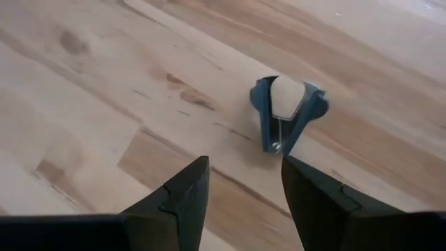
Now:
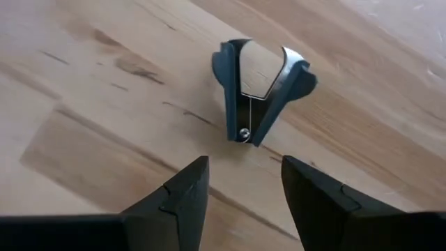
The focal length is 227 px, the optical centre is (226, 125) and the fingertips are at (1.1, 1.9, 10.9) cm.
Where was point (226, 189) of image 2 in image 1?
[262, 191]
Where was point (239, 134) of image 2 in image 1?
[272, 146]
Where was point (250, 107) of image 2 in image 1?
[280, 126]
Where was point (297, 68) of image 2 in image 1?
[315, 96]
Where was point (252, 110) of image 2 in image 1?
[281, 128]
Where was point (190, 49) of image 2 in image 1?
[234, 83]
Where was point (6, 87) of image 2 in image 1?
[110, 115]
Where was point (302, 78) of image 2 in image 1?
[318, 103]
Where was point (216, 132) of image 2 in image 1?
[255, 146]
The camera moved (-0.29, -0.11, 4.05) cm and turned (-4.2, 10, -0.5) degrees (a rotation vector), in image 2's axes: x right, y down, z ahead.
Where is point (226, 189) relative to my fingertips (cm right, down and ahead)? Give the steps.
In image 1: (262, 191)
Lens distortion: small
With the camera's turn undone = (262, 191) rotated by (4.2, -10, 0.5) degrees = (221, 173)
Shift in y = 173 - 189 = -16 px
Pixels from centre = 173 - 125 = 48 px
Depth = (focal length * move down - pixels from centre * move ahead) / shift = (227 * (-0.11) - 48 * 4.05) / (-16) = (-24.97 - 194.4) / (-16) = -219.37 / (-16) = 13.7 cm
Right of the camera = (x - centre x) * depth / focal length = (226 - 226) * 13.7 / 227 = 0.0 cm
Down from the camera = (y - centre y) * depth / focal length = (189 - 125) * 13.7 / 227 = 3.9 cm
From the fingertips = (right, down, depth) - fingertips = (0.0, 3.9, 13.7) - (1.1, 1.9, 10.9) = (-1.1, 2.0, 2.8) cm
Would closing now pinch that exact spot? no
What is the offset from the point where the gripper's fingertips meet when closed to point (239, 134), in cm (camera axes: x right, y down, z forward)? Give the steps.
In image 1: (272, 146)
Lens distortion: small
With the camera's turn undone = (272, 146) rotated by (4.2, -10, 0.5) degrees = (232, 129)
Shift in x = 232 - 239 = -7 px, too small to triangulate
Depth by eye: about 11.9 cm
Right of the camera = (x - centre x) * depth / focal length = (239 - 226) * 11.9 / 227 = 0.7 cm
Down from the camera = (y - centre y) * depth / focal length = (134 - 125) * 11.9 / 227 = 0.5 cm
From the fingertips = (right, down, depth) - fingertips = (0.7, 0.5, 11.9) - (1.1, 1.9, 10.9) = (-0.4, -1.4, 1.0) cm
Would closing now pinch that exact spot? maybe
